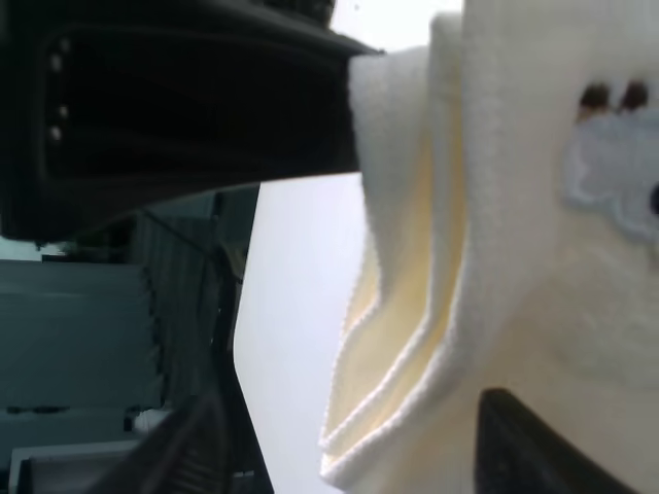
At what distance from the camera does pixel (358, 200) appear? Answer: Somewhere near 30.6 cm.
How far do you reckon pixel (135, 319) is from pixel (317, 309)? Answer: About 253.8 cm apart.
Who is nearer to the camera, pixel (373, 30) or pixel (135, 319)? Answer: The nearer one is pixel (373, 30).
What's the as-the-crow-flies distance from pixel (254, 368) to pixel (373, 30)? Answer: I get 27.5 cm.
